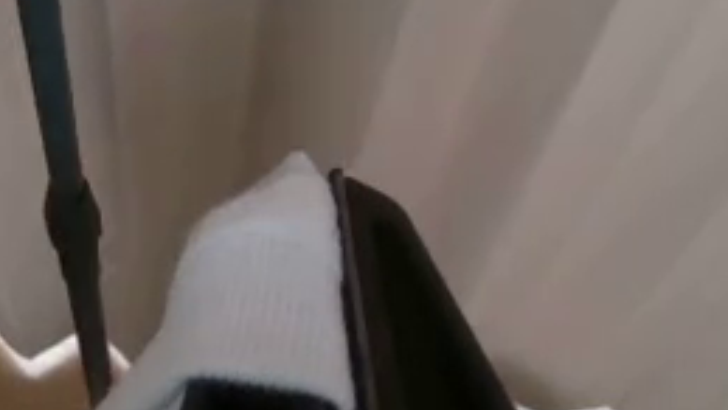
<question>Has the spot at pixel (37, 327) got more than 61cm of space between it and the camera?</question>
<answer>Yes</answer>
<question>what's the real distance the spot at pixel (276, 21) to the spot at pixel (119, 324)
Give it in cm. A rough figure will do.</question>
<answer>~60cm</answer>
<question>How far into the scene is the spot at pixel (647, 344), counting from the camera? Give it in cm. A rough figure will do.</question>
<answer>~119cm</answer>
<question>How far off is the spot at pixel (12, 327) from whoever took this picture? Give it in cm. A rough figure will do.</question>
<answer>~124cm</answer>
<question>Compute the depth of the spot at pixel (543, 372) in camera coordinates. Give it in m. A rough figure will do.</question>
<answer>~1.29m</answer>
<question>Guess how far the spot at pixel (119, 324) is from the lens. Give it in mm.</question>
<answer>~1262mm</answer>
